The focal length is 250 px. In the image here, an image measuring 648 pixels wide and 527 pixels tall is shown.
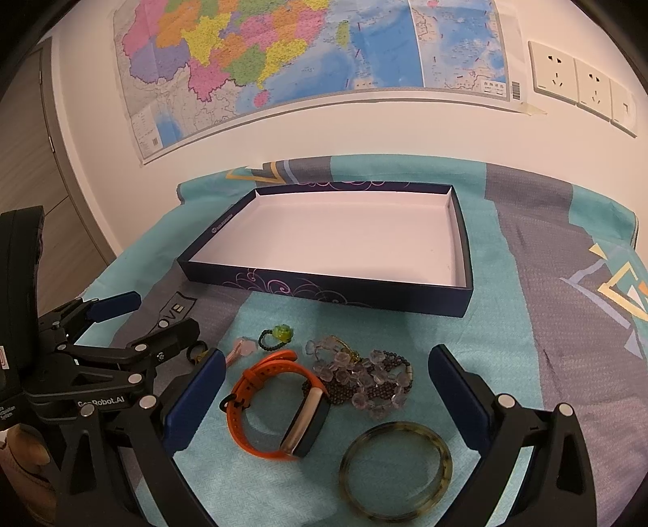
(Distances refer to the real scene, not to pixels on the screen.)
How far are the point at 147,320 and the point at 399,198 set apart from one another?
351mm

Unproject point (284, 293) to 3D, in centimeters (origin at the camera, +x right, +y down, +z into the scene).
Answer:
(-3.7, 1.2, 22.2)

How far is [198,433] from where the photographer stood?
0.446 ft

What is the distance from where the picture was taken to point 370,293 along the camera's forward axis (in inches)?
7.21

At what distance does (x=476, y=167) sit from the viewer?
29.8cm

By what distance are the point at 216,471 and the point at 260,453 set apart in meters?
0.044

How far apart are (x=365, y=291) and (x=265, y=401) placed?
0.108 metres

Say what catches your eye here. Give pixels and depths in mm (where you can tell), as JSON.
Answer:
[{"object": "green bead ring", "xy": [280, 337]}, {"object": "clear bead bracelet", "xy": [365, 377]}, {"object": "orange watch band", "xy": [267, 410]}, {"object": "empty dark blue box lid", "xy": [324, 290], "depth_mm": 198}, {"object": "tortoise bangle", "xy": [395, 470]}]

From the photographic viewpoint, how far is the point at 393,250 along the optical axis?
24.4 centimetres

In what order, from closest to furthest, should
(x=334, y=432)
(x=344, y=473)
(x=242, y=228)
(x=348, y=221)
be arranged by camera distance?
(x=344, y=473) < (x=334, y=432) < (x=348, y=221) < (x=242, y=228)

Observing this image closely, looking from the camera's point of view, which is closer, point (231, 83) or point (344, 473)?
point (344, 473)

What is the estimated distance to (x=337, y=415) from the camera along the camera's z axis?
0.137 m

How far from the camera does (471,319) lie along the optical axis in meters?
0.167

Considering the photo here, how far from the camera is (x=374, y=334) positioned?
17.8 centimetres

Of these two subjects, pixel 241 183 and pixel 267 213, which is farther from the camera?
pixel 241 183

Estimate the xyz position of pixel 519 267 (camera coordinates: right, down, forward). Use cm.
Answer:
(19.2, -1.3, 19.0)

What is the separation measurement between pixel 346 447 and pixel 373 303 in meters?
0.109

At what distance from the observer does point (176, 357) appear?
0.190m
